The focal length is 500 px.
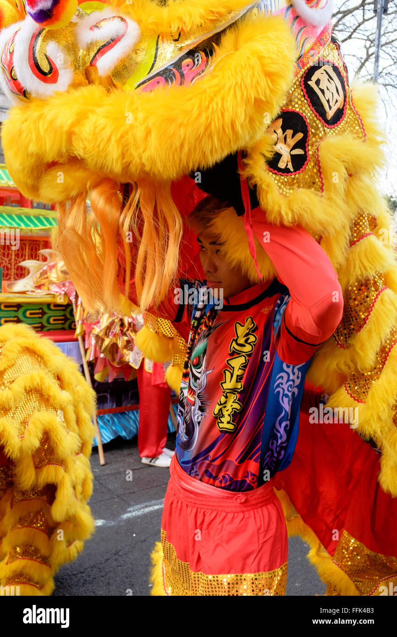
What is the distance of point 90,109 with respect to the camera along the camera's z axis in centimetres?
112

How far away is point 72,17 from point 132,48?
15 cm

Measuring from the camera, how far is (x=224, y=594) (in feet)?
4.38

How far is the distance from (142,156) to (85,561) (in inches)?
108

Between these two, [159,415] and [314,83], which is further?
[159,415]

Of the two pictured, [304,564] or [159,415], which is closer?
[304,564]

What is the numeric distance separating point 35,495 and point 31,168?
1.50 metres

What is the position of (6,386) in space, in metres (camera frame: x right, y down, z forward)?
(-0.76, 0.27, 1.98)

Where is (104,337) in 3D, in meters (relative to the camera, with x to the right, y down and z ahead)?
(-0.84, 0.16, 4.43)

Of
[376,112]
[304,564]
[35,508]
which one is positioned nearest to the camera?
[376,112]

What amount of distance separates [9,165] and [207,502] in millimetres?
1073

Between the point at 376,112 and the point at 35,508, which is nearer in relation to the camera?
the point at 376,112

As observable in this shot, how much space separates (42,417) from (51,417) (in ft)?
0.13

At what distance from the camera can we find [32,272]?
192 inches

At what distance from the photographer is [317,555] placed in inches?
73.0

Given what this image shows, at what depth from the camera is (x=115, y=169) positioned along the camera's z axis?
1.10m

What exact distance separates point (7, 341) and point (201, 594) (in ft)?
4.30

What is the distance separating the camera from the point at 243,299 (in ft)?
4.88

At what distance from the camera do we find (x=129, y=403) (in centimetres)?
537

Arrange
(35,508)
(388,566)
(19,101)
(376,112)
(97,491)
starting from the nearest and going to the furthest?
(19,101), (376,112), (388,566), (35,508), (97,491)

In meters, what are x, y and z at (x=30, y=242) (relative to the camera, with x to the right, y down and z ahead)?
(-1.71, -0.78, 5.08)

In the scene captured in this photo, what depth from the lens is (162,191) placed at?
1.26 m

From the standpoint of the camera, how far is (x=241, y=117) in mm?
1026
